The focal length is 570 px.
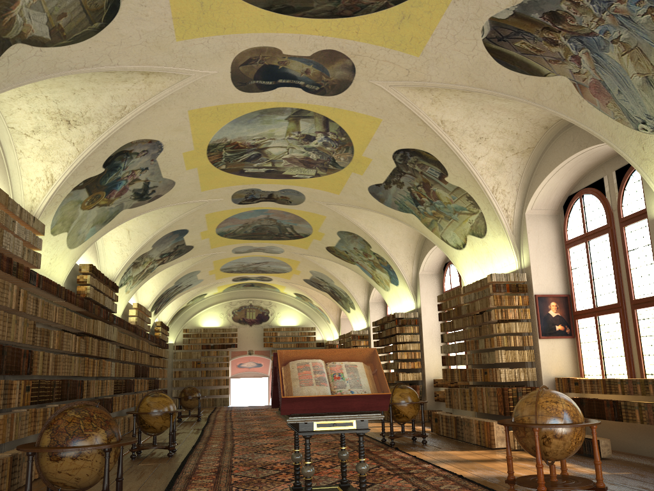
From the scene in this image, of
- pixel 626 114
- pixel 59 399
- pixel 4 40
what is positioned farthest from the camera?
pixel 59 399

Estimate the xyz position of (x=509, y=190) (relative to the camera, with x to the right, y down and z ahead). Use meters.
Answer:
(4.27, -1.54, 13.23)

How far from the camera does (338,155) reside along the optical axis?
1492 centimetres

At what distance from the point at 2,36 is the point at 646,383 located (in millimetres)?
11249

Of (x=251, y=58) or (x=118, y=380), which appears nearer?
(x=251, y=58)

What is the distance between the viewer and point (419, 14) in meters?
9.10

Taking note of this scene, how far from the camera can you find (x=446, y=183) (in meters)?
14.1

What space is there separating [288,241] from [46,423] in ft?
61.0

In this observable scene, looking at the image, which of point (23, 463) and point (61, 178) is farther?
point (61, 178)

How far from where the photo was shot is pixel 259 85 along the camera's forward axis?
11523 mm

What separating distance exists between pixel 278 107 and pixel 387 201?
5.47 metres

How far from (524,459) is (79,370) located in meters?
10.6

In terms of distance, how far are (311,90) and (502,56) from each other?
405 cm

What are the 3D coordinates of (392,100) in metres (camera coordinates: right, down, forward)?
(1.36, -3.24, 11.77)

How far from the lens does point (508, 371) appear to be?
12.5 m

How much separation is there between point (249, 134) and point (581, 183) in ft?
25.5

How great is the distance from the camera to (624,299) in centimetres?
1125

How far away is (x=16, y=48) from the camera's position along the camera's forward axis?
781cm

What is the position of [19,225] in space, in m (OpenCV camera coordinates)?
(-5.56, -0.57, 10.24)

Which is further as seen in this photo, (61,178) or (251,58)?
(61,178)

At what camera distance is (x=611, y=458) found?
412 inches

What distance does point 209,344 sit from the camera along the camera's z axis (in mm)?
36484

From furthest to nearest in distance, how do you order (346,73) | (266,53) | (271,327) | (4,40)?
(271,327), (346,73), (266,53), (4,40)
